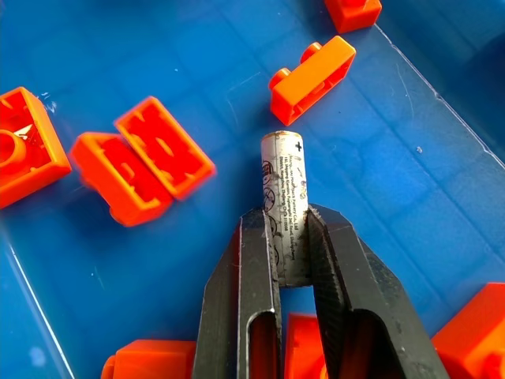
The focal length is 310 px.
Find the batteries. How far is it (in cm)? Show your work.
Location: (282, 185)
Opposite edges: (282, 131), (289, 285)
Span in pixels = √((289 - 282)² + (285 - 131)²) = 154 px
Real span ≈ 4.8 cm
Distance from the camera = focal length · real span / span in pixels = 310 · 4.8 / 154 = 9.7 cm
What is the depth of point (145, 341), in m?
0.094
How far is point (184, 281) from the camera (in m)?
0.105
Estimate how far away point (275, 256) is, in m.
0.090
